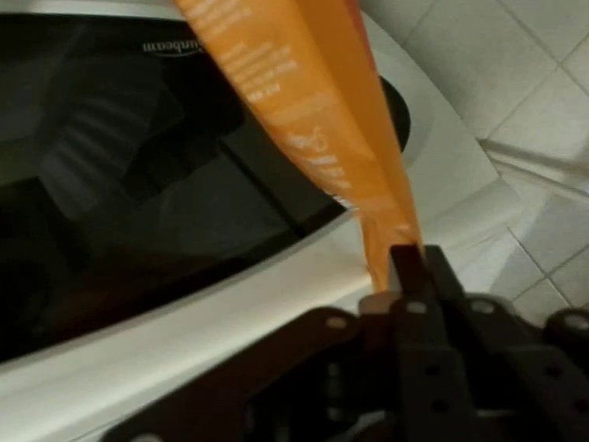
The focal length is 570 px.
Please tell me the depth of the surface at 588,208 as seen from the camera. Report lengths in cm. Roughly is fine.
The camera sees the surface at 588,208 at a depth of 39 cm.
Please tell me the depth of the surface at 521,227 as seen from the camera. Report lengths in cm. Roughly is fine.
The camera sees the surface at 521,227 at a depth of 43 cm.
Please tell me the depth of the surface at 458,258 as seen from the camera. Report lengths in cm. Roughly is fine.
The camera sees the surface at 458,258 at a depth of 38 cm.
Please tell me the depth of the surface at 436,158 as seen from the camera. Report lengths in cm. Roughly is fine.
The camera sees the surface at 436,158 at a depth of 37 cm.
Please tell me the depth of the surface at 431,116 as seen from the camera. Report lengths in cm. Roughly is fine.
The camera sees the surface at 431,116 at a depth of 39 cm.
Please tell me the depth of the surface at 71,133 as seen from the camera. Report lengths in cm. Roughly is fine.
The camera sees the surface at 71,133 at a depth of 26 cm.
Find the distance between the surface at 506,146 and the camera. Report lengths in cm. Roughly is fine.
In camera coordinates, the surface at 506,146 has a depth of 42 cm.
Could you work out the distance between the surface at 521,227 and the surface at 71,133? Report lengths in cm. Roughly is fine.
The direct distance between the surface at 521,227 and the surface at 71,133 works out to 32 cm.
